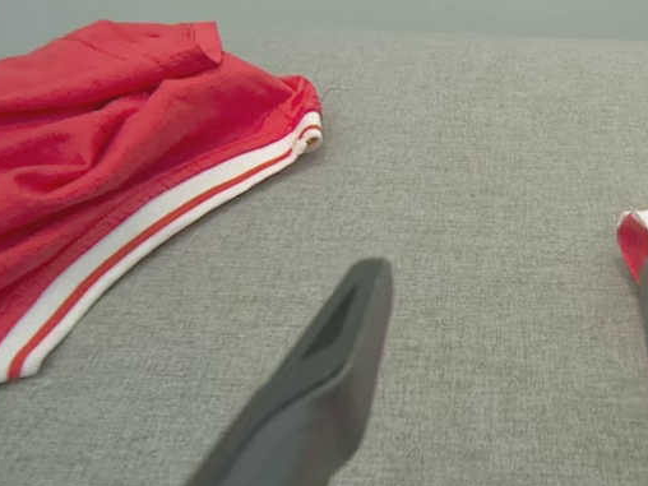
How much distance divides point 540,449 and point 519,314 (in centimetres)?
5.0

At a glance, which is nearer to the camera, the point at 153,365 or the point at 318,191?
the point at 153,365

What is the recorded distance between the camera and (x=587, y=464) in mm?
163

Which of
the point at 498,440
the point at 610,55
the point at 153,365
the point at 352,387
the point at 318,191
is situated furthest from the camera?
the point at 610,55

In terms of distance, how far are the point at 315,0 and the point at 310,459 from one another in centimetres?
68.1

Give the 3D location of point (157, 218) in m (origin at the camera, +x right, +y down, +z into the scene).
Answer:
(-0.060, -0.009, 0.256)

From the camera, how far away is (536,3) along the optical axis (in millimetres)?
643

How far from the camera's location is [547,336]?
7.68 inches

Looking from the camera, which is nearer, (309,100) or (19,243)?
(19,243)

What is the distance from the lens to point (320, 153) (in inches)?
11.52

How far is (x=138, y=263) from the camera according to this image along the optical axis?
0.834ft

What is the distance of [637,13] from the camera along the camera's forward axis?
625 millimetres

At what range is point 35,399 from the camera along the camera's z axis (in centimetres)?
21.6

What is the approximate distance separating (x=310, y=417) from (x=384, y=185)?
0.194 meters

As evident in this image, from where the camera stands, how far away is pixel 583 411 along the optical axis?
0.174 m

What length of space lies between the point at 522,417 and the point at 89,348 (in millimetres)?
141

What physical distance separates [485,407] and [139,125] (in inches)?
6.29

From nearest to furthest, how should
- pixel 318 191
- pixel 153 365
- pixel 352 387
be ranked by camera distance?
1. pixel 352 387
2. pixel 153 365
3. pixel 318 191

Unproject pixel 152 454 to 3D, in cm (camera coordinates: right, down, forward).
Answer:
(-4.7, 6.0, 19.4)

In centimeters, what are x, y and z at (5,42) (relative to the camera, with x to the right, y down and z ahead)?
(-34.9, -22.5, 80.9)

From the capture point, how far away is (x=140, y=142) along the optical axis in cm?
24.9

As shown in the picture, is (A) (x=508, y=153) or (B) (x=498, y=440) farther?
(A) (x=508, y=153)

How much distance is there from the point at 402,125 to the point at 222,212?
9.5cm
